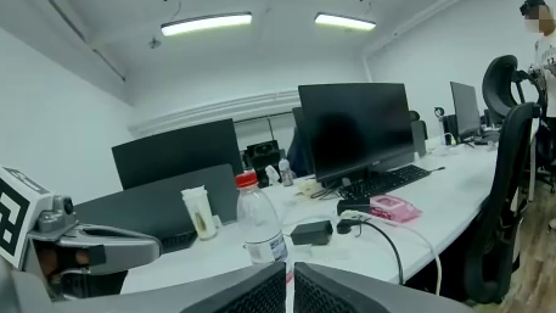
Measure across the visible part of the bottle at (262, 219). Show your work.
Real size: about 5.9 cm
Endpoints: (241, 227), (277, 215)
Size in the image = sqrt((277 - 241)^2 + (227 - 215)^2) = 38 px
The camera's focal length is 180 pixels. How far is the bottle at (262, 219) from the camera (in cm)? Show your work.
Depth = focal length * real size / size in the image = 180 * 5.9 / 38 = 27.9 cm
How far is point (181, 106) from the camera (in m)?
2.818
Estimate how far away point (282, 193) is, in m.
1.104
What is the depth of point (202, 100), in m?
2.908
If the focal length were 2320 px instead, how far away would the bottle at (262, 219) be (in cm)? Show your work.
Depth = focal length * real size / size in the image = 2320 * 5.9 / 38 = 360.2 cm
